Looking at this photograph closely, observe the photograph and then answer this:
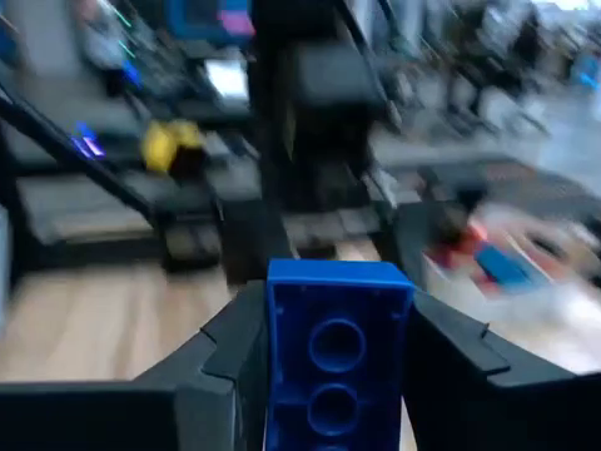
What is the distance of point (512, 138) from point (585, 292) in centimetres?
417.2

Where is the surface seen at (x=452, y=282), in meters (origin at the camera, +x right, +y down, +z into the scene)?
(0.158, 0.059, 0.424)

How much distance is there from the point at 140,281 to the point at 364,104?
403 mm

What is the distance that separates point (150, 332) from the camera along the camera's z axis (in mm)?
419

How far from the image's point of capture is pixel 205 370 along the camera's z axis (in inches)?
2.41

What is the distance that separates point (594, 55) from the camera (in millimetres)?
3865

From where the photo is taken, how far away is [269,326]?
8.8cm

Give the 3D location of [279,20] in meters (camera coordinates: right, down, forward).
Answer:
(-0.012, -0.114, 0.226)

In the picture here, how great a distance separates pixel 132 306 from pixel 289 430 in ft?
1.357

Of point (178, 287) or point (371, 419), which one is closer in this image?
point (371, 419)

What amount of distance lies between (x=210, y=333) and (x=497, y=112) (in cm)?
461.7

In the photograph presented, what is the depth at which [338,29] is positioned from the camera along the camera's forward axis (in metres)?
0.231

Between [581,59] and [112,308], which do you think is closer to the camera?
[112,308]

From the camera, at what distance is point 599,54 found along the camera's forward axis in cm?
385.2

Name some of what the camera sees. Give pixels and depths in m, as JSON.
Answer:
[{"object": "long blue block", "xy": [333, 357], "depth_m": 0.090}]

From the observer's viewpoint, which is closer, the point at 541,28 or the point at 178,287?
the point at 178,287

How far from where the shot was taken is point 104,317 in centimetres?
43.6

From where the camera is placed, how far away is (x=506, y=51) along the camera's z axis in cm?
381.6
